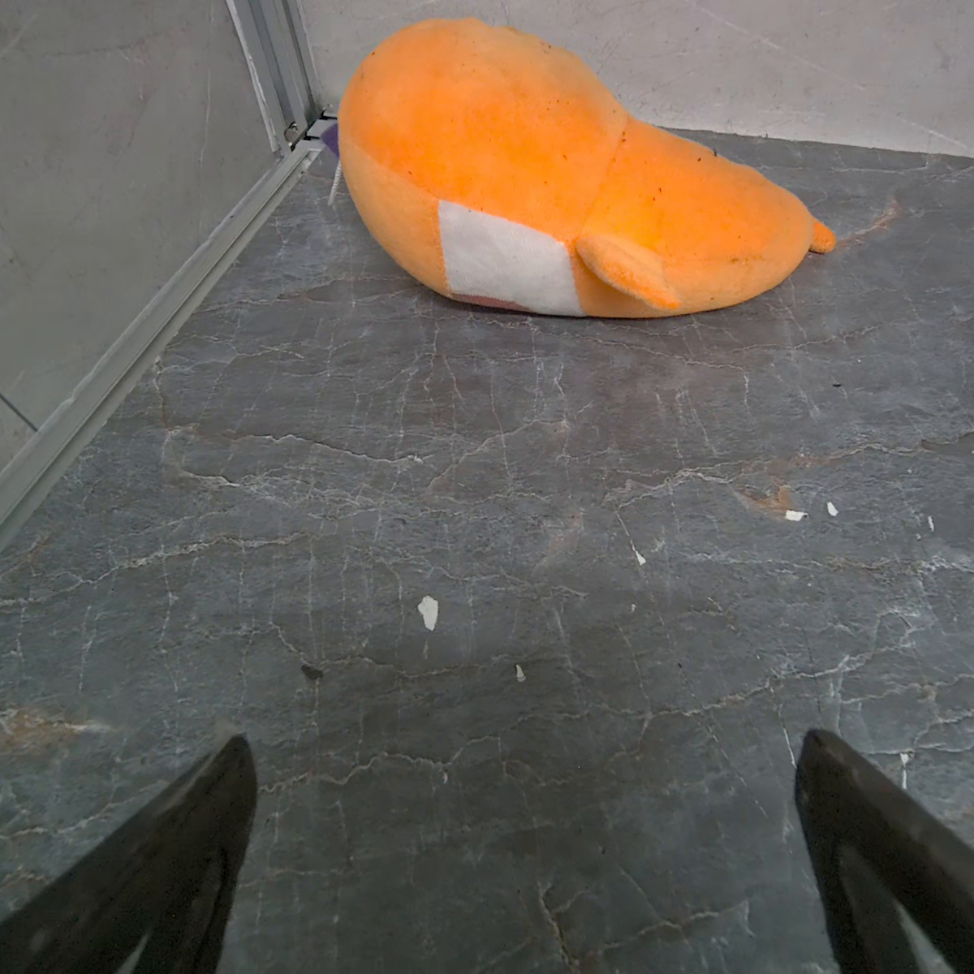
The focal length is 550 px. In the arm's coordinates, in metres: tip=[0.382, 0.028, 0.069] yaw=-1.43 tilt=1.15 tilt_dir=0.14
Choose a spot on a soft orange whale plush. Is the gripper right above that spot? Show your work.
Soft orange whale plush: at (541, 204)
Spot straight below the gripper: (528, 828)
Error right in the picture: about 0.006 m
Error up in the picture: about 0.170 m
Picture right, in the arm's axes = (cos(yaw), sin(yaw)) = (cos(-1.43), sin(-1.43)) = (0.140, -0.990)
Picture up, in the arm's axes = (-sin(yaw), cos(yaw)) = (0.990, 0.140)
Move = error right * picture right + error up * picture up = 0.006 * (0.140, -0.990) + 0.170 * (0.990, 0.140) = (0.169, 0.018) m
Target = tip + move = (0.382, 0.028) + (0.169, 0.018) = (0.551, 0.046) m
Distance to move = sqrt(0.169^2 + 0.018^2) = 0.170 m
Lined up (within 0.02 m)? 0.170 >= 0.02, so no
